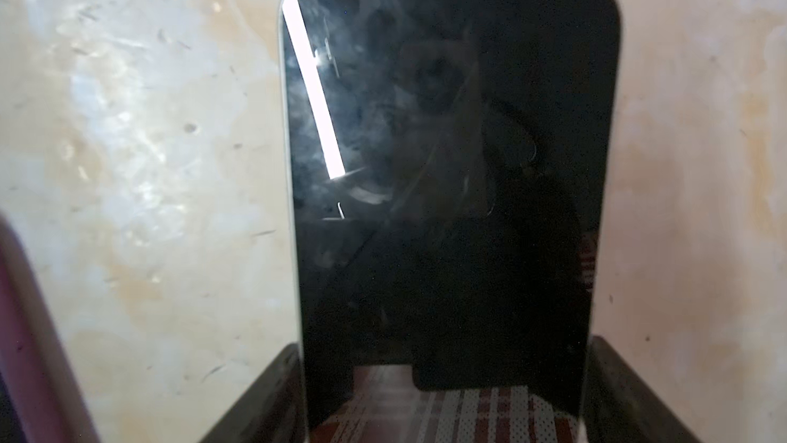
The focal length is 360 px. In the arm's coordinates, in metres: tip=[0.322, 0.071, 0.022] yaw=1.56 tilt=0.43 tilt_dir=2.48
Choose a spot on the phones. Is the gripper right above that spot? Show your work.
Phones: at (451, 164)
Where the gripper would land: (442, 373)
Offset right in the image ≈ -0.002 m
Offset up in the image ≈ 0.054 m
Image right, in the arm's axes = (cos(yaw), sin(yaw)) = (cos(1.56), sin(1.56)) = (0.011, 1.000)
Image up, in the arm's axes = (-sin(yaw), cos(yaw)) = (-1.000, 0.011)
Move = offset right · image right + offset up · image up = -0.002 · (0.011, 1.000) + 0.054 · (-1.000, 0.011) = (-0.054, -0.001) m
Goal = tip + move = (0.322, 0.071) + (-0.054, -0.001) = (0.268, 0.070) m
Length of the move = √((-0.054)² + (-0.001)²) = 0.054 m
Lined up (within 0.02 m)? 0.054 ≥ 0.02, so no
